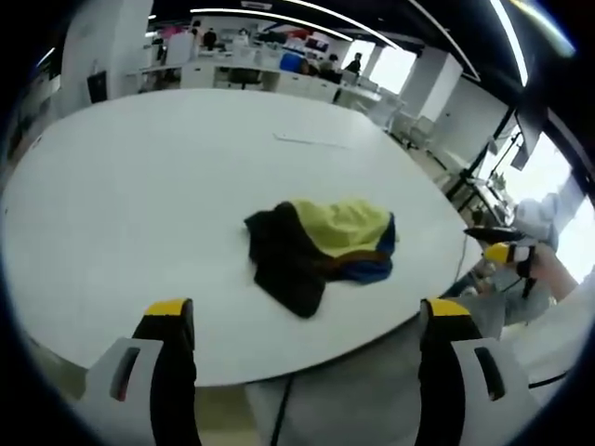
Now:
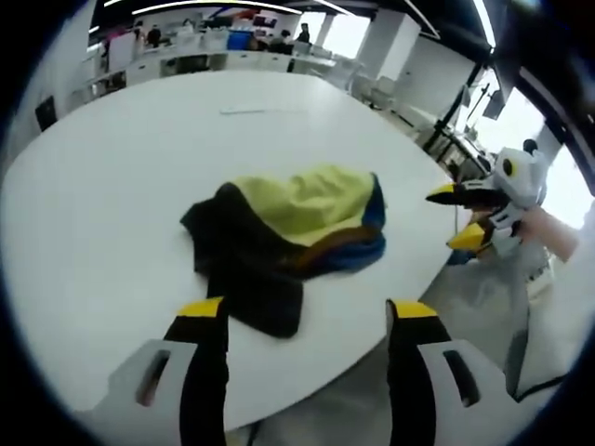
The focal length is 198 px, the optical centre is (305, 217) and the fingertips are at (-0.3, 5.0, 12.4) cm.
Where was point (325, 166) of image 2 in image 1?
[356, 200]
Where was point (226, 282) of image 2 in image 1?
[272, 270]
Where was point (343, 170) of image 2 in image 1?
[368, 206]
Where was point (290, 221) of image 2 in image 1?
[325, 237]
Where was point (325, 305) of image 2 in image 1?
[340, 302]
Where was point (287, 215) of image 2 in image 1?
[324, 232]
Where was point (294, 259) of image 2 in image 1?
[323, 264]
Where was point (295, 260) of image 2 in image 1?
[323, 265]
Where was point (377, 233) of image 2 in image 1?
[387, 259]
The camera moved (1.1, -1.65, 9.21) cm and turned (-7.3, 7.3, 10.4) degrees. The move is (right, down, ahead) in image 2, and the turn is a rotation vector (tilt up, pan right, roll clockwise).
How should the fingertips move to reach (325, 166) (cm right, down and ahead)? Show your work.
In image 1: (356, 200)
Lens distortion: small
With the camera's turn undone = (356, 200) rotated by (7.3, -7.3, -10.4) degrees = (325, 168)
Parallax in y = 168 - 166 = 2 px, too small to triangulate
Depth by eye: about 28.0 cm
Right of the camera: about 3.0 cm
Down from the camera: about -7.4 cm
Offset = (right, down, depth) - fingertips = (3.0, -7.4, 28.0) - (-0.3, 5.0, 12.4) = (3.3, -12.4, 15.6) cm
Between the fingers? no
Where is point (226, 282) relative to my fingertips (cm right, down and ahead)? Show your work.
In image 1: (272, 270)
Lens distortion: too large to triangulate
Depth by eye: about 19.2 cm
Right of the camera: about -8.4 cm
Down from the camera: about 6.9 cm
Offset = (right, down, depth) - fingertips = (-8.4, 6.9, 19.2) - (-0.3, 5.0, 12.4) = (-8.1, 1.9, 6.8) cm
Between the fingers? no
